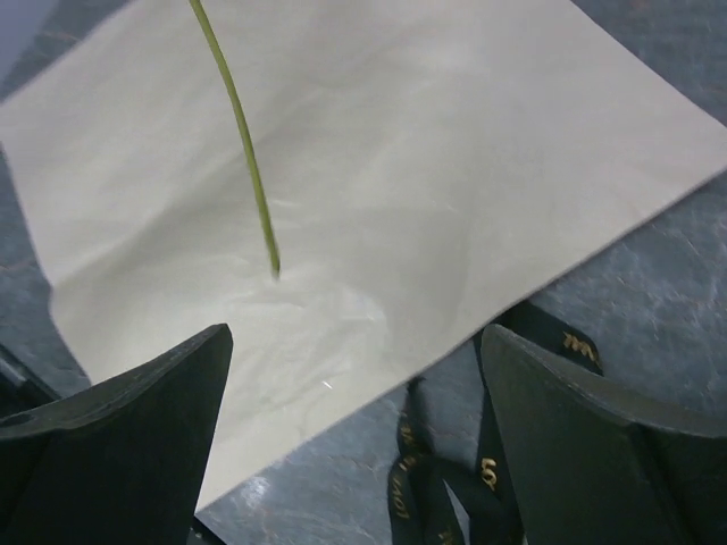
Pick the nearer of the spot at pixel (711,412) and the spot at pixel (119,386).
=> spot at pixel (119,386)
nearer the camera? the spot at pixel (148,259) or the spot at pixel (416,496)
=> spot at pixel (416,496)
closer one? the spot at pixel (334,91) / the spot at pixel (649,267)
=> spot at pixel (649,267)
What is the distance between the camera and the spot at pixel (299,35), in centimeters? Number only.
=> 45.4
